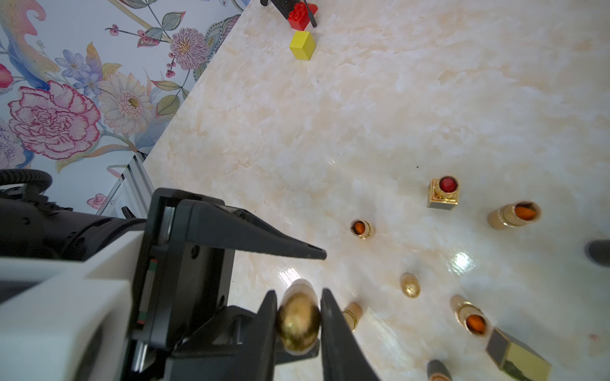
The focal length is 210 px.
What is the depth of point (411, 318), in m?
0.222
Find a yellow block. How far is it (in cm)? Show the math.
Pixel: (303, 44)
Opposite edges: (292, 40), (314, 50)
Span in pixels = sqrt((314 - 292)^2 + (50 - 40)^2) = 24 px
True span ≈ 3.9 cm
Depth = focal length * true span / span in pixels = 210 * 3.9 / 24 = 34.1 cm
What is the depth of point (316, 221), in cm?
29.5
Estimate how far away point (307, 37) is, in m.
0.349
